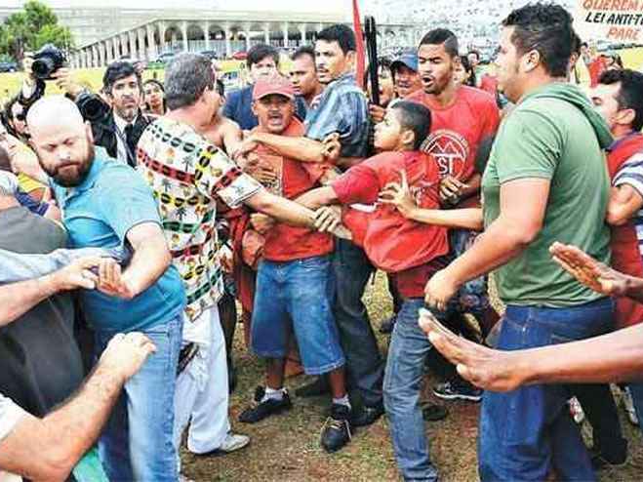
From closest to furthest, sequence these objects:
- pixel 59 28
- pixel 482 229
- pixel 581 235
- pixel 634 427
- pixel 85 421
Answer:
1. pixel 85 421
2. pixel 581 235
3. pixel 482 229
4. pixel 634 427
5. pixel 59 28

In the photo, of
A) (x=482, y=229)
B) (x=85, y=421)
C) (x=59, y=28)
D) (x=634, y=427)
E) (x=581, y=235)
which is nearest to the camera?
(x=85, y=421)

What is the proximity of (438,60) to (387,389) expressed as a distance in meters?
1.85

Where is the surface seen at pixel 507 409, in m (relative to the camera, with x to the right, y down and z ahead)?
(0.71, 0.64, 2.51)

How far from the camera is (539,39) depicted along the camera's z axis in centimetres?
250

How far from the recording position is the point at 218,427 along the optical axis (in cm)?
372

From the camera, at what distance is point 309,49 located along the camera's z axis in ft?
15.3

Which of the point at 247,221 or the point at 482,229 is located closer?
the point at 482,229

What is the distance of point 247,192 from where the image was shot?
3.15 meters

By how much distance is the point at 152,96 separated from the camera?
6.45 meters

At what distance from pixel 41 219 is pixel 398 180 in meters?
1.69

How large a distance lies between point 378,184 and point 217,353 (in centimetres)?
128

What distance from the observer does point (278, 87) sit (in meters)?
3.80

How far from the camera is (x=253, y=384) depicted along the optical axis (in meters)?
4.68

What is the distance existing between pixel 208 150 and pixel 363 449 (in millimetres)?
1926

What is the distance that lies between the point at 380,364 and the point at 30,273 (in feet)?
7.86

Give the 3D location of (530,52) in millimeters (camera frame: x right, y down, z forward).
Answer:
(796, -720, 2523)

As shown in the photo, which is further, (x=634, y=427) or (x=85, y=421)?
(x=634, y=427)

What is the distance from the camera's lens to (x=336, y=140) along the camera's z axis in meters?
3.70

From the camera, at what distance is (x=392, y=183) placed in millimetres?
3238

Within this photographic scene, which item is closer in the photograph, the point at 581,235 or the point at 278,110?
the point at 581,235

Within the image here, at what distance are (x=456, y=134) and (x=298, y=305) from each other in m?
1.33

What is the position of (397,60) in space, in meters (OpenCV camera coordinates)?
(0.54, -1.27, 4.65)
